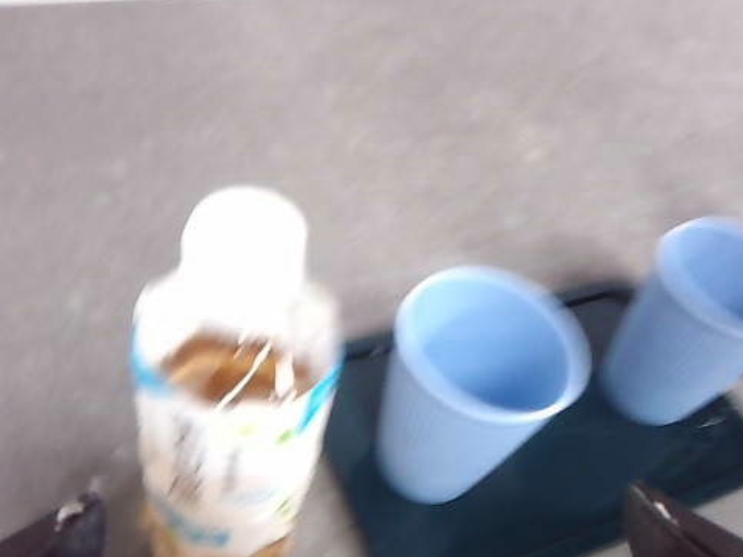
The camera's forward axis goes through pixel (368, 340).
**Question:** Compute the offset of the bottle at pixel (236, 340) from the fingertips (where they meet when closed) in the camera frame, x right, y down, z forward, in inches.
**Answer:** -1.5, -1.2, 2.7

